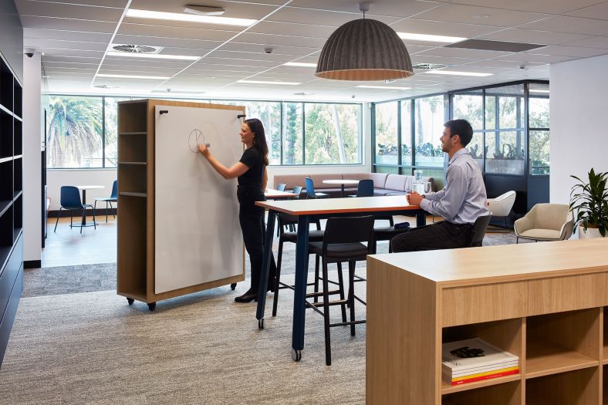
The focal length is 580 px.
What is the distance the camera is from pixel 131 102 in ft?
17.1

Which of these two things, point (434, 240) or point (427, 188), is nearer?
point (434, 240)

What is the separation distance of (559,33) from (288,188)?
857 centimetres

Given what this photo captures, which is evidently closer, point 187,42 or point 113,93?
point 187,42

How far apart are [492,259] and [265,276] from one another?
2328mm

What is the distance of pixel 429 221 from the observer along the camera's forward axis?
12.5 m

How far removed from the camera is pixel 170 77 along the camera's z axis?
1045 centimetres

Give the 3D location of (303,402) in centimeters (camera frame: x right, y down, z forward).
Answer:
(0, 113, 328)

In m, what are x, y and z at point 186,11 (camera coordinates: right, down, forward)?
(-1.11, -1.81, 5.51)

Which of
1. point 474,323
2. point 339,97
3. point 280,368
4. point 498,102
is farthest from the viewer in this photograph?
point 339,97

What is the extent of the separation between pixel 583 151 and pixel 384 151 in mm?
7133

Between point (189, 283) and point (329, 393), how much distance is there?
236cm

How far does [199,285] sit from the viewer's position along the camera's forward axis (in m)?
5.48

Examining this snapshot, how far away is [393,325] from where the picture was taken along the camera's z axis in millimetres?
2459

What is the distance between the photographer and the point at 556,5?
17.7 feet

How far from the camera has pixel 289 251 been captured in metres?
8.48

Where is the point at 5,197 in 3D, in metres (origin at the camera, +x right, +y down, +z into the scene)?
(-2.48, -0.04, 4.82)

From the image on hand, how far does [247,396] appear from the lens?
3361 millimetres

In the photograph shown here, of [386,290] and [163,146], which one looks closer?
[386,290]

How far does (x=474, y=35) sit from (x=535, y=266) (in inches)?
192

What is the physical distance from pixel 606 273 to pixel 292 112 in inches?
514

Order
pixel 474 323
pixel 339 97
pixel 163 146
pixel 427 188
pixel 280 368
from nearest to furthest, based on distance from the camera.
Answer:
1. pixel 474 323
2. pixel 280 368
3. pixel 163 146
4. pixel 427 188
5. pixel 339 97

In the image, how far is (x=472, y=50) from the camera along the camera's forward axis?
25.1 ft
